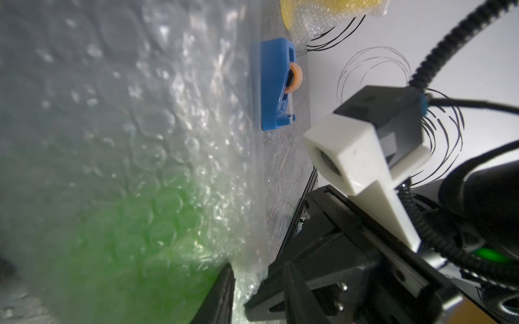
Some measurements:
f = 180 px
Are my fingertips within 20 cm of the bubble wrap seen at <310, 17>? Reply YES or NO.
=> NO
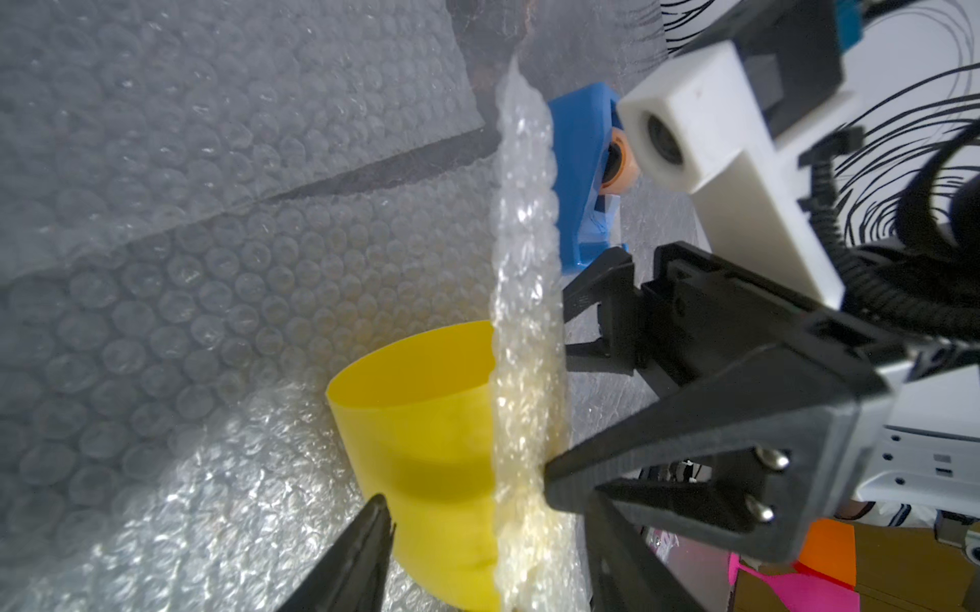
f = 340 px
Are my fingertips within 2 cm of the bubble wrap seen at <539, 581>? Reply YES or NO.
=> NO
